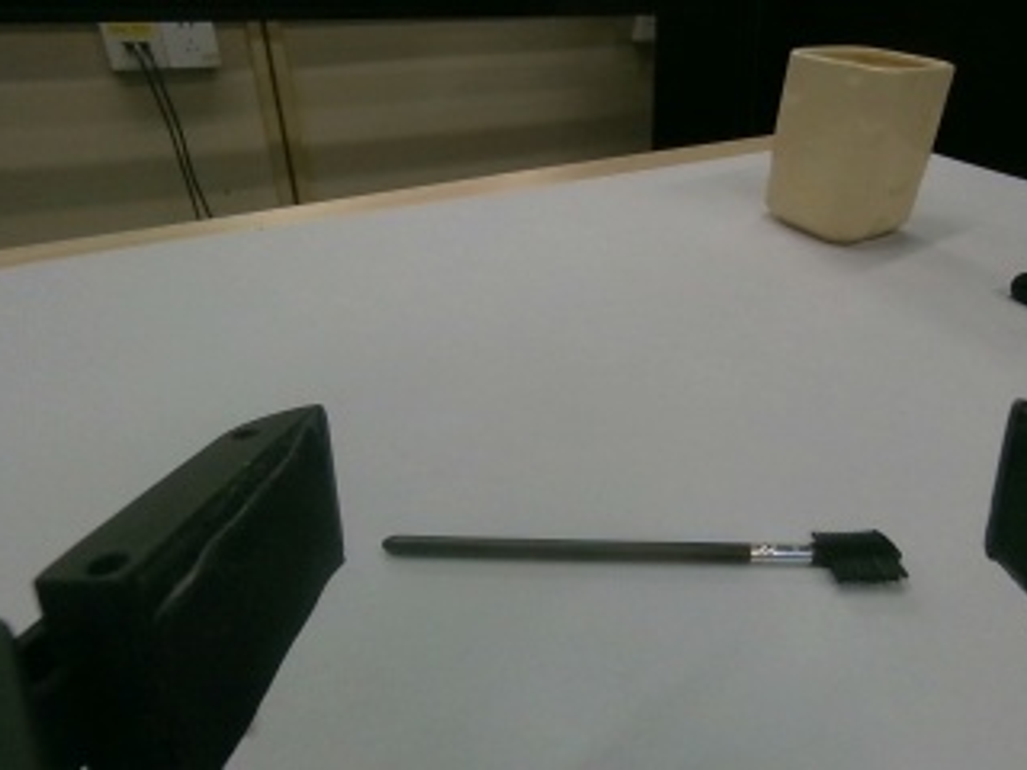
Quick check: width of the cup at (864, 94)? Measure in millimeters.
About 95 millimeters, judging by the image.

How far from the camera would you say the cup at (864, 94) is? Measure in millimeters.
It's about 405 millimeters away.

